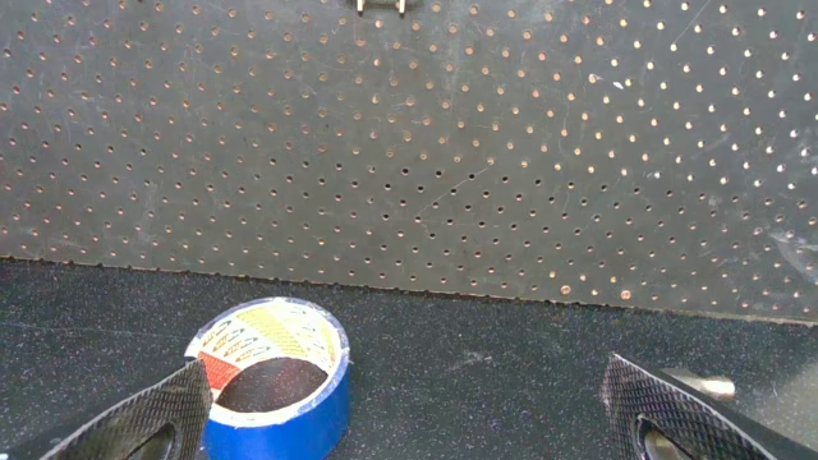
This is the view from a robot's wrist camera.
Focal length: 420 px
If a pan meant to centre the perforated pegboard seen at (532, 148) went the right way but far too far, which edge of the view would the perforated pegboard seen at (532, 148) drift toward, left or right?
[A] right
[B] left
[B]
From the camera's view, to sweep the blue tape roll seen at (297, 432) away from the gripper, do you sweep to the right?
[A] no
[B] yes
[A]
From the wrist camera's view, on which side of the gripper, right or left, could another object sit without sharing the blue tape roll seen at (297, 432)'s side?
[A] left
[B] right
[B]
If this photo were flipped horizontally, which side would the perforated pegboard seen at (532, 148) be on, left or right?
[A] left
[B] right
[A]
